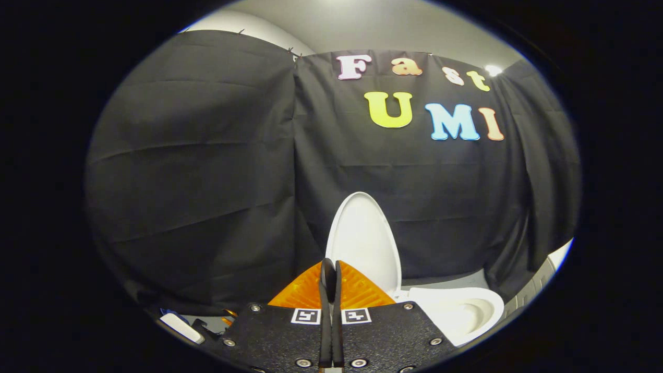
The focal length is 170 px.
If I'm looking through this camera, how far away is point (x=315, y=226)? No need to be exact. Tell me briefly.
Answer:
Approximately 1067 millimeters.
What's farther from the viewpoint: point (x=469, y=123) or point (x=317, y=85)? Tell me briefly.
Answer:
The farther one is point (x=317, y=85).
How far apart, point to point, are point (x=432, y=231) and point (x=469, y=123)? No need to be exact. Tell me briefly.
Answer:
Just about 938 millimeters.
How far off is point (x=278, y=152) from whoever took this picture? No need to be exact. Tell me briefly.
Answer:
That's 939 millimeters.
